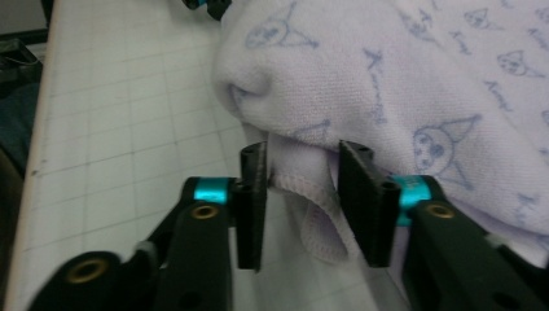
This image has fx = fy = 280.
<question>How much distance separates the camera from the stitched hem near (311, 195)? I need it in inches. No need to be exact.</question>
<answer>The depth is 4 in.</answer>
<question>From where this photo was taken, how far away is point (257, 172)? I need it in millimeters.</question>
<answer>Close to 83 mm.</answer>
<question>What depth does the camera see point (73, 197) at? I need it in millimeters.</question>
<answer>Close to 138 mm.</answer>
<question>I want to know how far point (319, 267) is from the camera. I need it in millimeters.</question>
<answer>Maybe 121 mm.</answer>
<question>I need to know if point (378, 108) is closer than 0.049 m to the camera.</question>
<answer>No.</answer>
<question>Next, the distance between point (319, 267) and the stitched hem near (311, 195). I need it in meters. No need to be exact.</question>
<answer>My estimate is 0.04 m.</answer>
